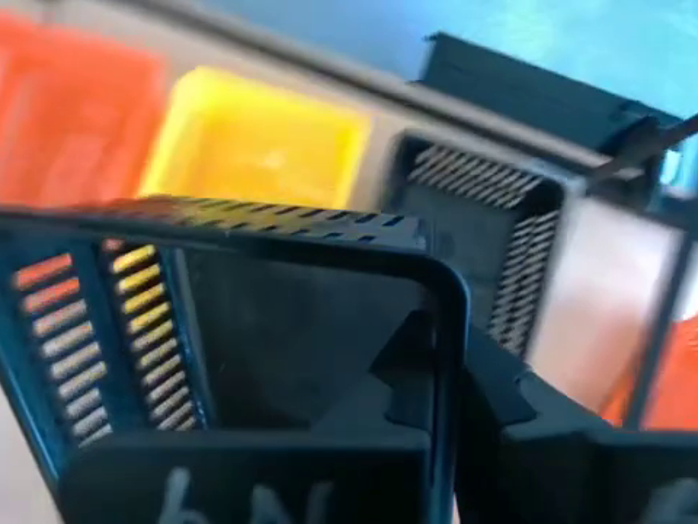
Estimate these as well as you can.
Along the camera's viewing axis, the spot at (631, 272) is 15 in out.
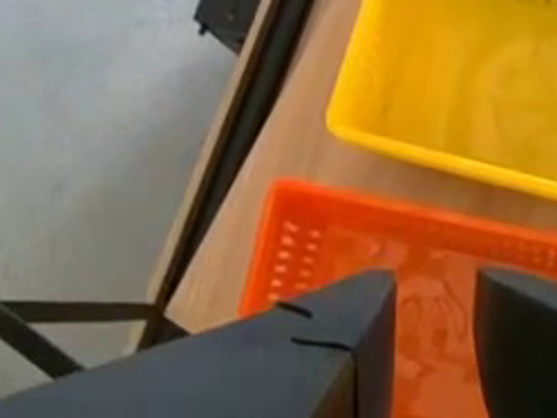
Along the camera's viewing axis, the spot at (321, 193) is 14 in out.
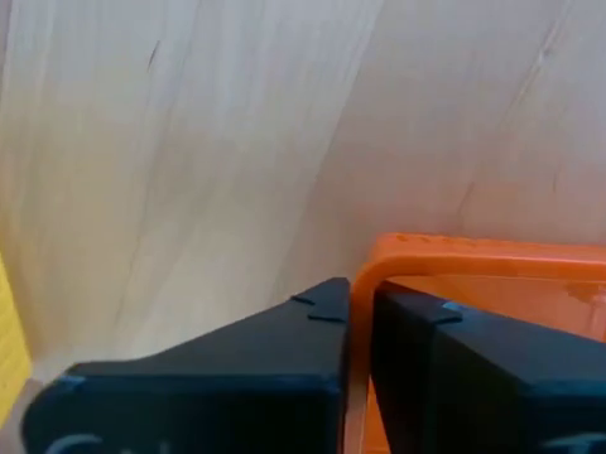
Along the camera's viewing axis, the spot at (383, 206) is 5 in out.
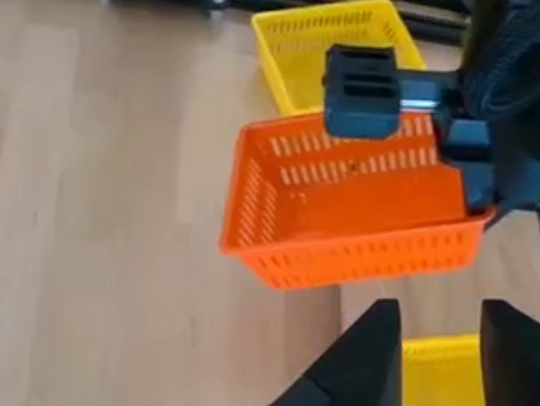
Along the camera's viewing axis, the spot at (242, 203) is 14 in out.
